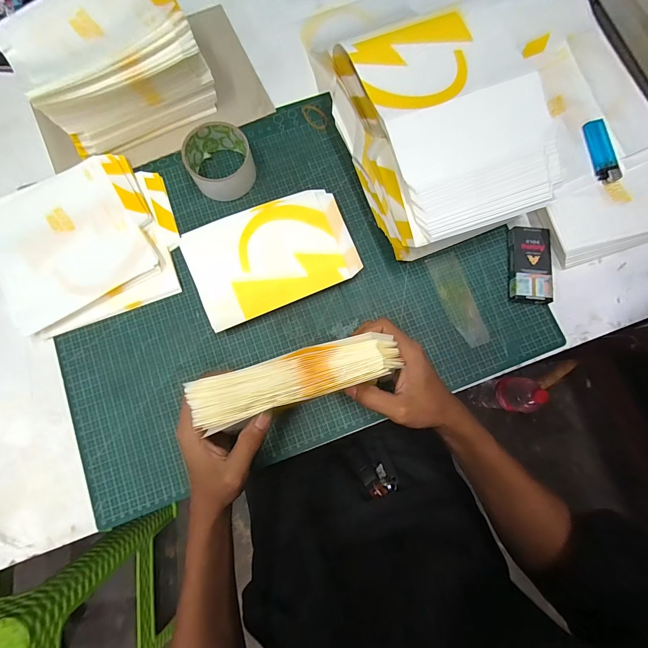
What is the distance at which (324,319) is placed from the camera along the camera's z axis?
0.42 metres

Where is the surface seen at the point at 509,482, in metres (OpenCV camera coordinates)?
(0.191, 0.162, 0.342)

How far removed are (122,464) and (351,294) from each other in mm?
337

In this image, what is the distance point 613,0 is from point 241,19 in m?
0.54

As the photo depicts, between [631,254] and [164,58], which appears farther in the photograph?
[631,254]

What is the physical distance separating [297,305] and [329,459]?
25.0 cm

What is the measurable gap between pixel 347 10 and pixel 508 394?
867mm

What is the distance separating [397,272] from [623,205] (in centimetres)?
30.1

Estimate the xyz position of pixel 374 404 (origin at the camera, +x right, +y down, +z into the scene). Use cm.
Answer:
(4.9, 7.8, 32.4)

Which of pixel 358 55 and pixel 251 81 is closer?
pixel 358 55

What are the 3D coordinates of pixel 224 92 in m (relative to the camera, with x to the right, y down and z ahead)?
(-0.142, -0.334, 0.482)

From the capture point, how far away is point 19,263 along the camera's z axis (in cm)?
41.0

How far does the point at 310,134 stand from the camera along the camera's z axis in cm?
47.1

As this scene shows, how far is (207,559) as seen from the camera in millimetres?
320

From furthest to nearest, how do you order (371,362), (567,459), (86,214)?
(567,459)
(86,214)
(371,362)

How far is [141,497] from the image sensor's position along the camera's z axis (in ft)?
1.25

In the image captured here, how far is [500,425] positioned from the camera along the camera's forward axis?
1145 mm

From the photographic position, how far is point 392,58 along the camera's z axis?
36.6cm

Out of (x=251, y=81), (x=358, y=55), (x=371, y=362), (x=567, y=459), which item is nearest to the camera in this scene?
(x=371, y=362)

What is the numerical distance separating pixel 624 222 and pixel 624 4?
0.31 m

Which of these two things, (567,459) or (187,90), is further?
(567,459)

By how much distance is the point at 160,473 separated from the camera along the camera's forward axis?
38.6cm

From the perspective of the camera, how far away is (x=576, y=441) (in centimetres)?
107.6
